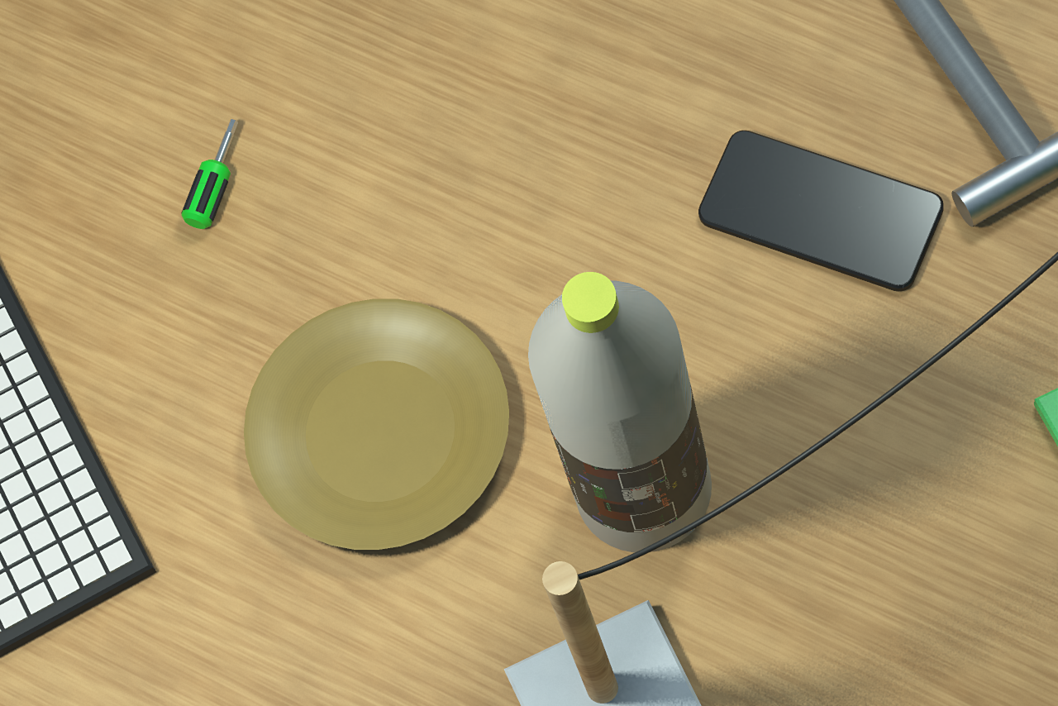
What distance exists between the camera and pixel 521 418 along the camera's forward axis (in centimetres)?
205.2

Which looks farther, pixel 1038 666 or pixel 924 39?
pixel 924 39

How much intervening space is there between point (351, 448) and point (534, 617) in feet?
0.553

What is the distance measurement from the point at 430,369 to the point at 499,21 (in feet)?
0.856

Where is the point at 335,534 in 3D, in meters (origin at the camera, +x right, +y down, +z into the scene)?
(-0.123, 0.116, 2.020)

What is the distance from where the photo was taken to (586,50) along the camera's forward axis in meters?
2.148

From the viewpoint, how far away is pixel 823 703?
195.4 centimetres

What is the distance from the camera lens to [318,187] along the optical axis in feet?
7.005

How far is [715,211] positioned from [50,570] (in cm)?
49.3

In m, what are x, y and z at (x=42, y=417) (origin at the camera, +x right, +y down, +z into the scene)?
(-0.320, 0.042, 2.078)

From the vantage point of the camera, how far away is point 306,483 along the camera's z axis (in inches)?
80.52

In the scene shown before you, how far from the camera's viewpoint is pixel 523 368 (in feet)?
6.776

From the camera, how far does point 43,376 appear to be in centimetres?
209.3

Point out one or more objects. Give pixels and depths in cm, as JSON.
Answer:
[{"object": "phone", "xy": [822, 210], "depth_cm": 207.1}, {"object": "bottle", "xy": [621, 411], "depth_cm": 178.9}]

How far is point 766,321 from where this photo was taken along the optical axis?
2.056 metres

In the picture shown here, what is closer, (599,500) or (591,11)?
(599,500)

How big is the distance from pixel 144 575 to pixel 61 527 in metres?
0.063

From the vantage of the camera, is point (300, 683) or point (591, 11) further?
point (591, 11)
